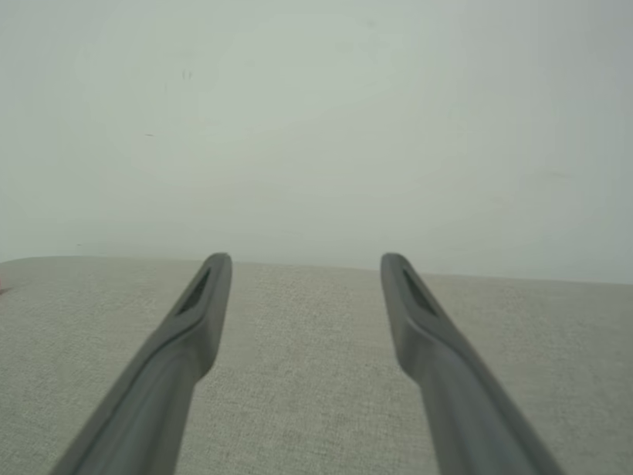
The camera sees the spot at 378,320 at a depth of 13.9 in.
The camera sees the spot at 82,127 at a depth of 27.9 in.
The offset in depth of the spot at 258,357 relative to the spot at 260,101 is -11.3 in.
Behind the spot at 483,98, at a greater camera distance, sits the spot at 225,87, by 3.3 in.
